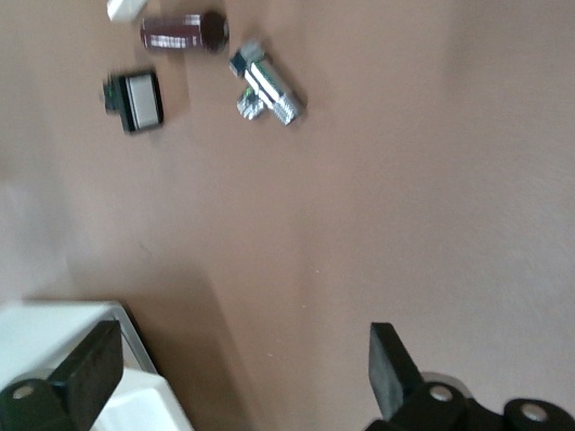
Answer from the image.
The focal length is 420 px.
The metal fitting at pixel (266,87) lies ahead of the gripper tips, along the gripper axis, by 12 cm.
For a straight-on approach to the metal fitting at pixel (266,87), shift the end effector 1 cm right and 12 cm up.
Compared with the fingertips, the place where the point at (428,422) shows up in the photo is lower.
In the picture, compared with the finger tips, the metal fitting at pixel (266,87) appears higher.
